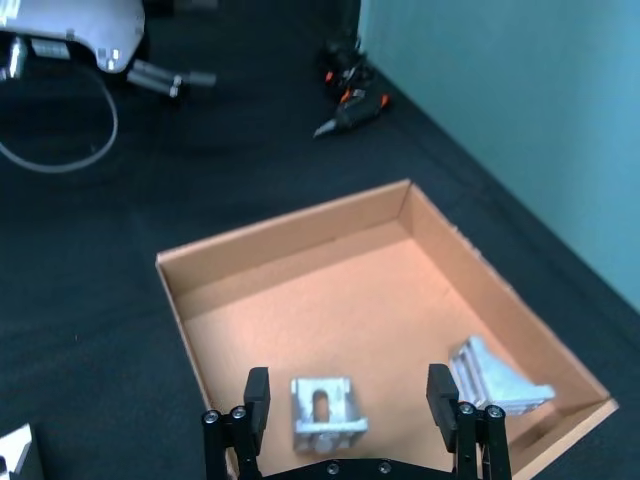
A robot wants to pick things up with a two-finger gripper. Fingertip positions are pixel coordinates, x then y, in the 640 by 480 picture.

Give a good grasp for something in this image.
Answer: [[326, 413], [326, 468]]

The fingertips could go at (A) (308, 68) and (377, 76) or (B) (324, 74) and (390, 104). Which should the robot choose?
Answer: A

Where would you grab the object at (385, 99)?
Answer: [[317, 84], [394, 93]]

